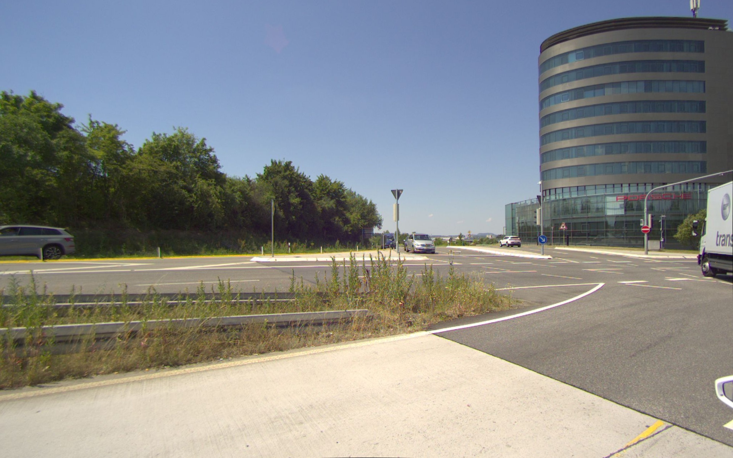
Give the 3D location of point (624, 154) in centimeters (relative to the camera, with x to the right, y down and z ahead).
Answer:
(4617, -1338, 6807)

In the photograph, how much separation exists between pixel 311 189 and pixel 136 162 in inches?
1280

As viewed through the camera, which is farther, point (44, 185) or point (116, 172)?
point (116, 172)

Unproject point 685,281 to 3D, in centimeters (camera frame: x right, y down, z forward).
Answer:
(1080, 164, 1284)

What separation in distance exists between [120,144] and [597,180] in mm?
73338

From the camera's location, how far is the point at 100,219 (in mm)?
27138

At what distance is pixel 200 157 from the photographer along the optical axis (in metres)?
34.5

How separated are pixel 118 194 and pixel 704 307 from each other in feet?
107

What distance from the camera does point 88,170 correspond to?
2740cm

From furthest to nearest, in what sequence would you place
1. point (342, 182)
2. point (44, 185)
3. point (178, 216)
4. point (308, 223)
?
1. point (342, 182)
2. point (308, 223)
3. point (178, 216)
4. point (44, 185)

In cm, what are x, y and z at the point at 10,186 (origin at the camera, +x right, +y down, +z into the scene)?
(-2097, -256, 2199)

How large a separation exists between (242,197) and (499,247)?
82.6 feet

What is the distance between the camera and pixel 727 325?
644cm

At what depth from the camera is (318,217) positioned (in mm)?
52269

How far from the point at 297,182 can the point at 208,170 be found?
43.8 feet

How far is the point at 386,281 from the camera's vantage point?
6914 millimetres

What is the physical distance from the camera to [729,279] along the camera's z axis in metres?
13.6

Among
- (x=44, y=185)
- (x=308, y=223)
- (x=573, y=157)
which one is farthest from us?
(x=573, y=157)

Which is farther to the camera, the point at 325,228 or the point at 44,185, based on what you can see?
the point at 325,228

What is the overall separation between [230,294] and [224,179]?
33.8m

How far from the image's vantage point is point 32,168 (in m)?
21.1

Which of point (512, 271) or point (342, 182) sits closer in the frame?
point (512, 271)

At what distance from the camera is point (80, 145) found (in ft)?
79.4
